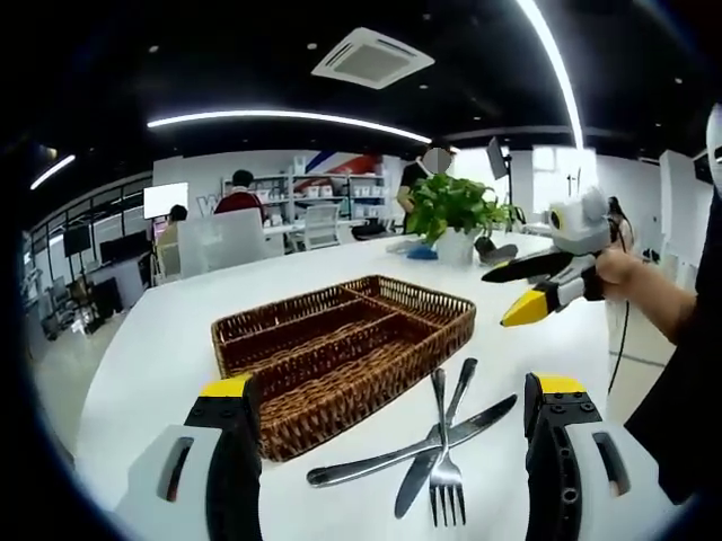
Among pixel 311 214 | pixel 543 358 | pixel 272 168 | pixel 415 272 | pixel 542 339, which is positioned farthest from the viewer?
pixel 272 168

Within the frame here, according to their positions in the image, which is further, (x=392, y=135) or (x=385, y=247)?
(x=392, y=135)

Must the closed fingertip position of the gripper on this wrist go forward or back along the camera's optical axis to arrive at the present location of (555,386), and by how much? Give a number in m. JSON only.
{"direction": "back", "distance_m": 0.046}

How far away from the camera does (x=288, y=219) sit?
4.458 metres

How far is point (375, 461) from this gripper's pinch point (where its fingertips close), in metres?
0.114

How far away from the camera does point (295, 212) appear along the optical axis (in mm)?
4490

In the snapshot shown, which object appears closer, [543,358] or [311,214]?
[543,358]

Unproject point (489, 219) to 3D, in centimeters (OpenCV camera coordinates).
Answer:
(33.6, -17.9, 67.8)

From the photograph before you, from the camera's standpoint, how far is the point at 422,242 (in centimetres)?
95.6

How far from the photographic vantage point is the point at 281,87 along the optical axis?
2.101 meters

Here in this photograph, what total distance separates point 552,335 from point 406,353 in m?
0.279

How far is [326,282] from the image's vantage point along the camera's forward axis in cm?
65.6

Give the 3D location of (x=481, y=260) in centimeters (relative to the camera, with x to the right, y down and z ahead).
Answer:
(34.9, -5.5, 78.3)

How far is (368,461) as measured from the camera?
16.1cm

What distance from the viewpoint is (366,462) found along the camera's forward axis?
6.27 inches

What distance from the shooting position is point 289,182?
4.246 metres

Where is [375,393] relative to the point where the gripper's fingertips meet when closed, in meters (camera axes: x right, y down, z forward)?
(-0.003, 0.065, 0.092)

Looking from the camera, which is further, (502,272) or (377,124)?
(377,124)

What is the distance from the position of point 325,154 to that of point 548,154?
461.9 cm

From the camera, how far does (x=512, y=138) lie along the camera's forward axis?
3.578m

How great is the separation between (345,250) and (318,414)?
966 millimetres

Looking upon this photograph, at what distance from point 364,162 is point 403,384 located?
554.4 cm

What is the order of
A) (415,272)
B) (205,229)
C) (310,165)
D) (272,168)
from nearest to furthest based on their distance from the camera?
1. (415,272)
2. (205,229)
3. (272,168)
4. (310,165)

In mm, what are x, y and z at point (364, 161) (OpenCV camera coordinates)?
(-368, -2641, 5049)

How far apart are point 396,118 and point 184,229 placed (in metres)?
3.872

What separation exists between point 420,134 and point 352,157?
5.305 ft

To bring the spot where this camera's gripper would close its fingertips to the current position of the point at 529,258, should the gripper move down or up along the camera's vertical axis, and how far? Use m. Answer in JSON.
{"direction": "up", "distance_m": 0.075}
